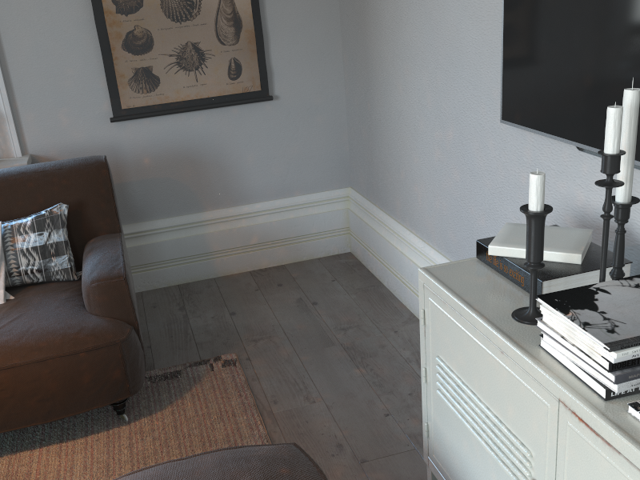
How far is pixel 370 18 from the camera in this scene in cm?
314

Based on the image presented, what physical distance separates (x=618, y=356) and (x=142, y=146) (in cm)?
275

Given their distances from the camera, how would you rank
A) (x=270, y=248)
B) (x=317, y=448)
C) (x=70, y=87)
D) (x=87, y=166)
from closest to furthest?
1. (x=317, y=448)
2. (x=87, y=166)
3. (x=70, y=87)
4. (x=270, y=248)

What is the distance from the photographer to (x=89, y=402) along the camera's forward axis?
2.34 m

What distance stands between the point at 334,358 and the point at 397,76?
1.19 meters

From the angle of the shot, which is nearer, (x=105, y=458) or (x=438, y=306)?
(x=438, y=306)

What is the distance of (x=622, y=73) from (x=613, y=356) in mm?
792

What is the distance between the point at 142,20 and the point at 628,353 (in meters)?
2.73

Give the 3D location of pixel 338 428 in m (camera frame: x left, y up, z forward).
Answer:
(-0.06, -0.64, 2.39)

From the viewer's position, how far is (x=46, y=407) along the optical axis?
228 centimetres

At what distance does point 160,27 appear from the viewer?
3257 millimetres

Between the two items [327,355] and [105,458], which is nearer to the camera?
[105,458]

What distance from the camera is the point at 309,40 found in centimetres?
352

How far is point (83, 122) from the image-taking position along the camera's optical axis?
131 inches

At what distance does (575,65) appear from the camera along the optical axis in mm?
1788

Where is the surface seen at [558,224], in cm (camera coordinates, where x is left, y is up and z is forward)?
(-68, 4, 204)

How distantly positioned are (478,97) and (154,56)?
164cm

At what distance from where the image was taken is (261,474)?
1528mm

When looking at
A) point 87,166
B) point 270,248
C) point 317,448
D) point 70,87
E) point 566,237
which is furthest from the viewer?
point 270,248

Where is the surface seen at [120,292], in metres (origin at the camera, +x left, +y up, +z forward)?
(0.69, -0.18, 2.43)

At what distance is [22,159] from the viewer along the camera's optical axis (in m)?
3.19

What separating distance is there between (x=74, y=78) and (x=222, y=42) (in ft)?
2.32

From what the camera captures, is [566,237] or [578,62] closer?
[566,237]
